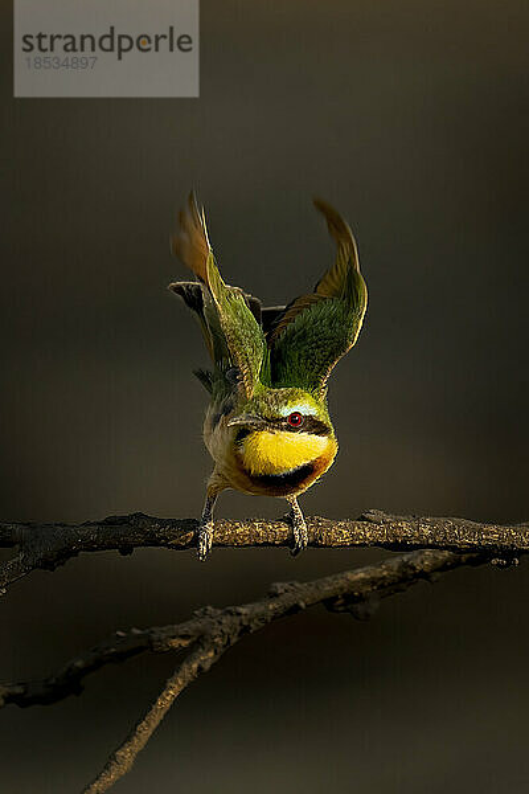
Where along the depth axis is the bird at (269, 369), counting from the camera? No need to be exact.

42 centimetres.

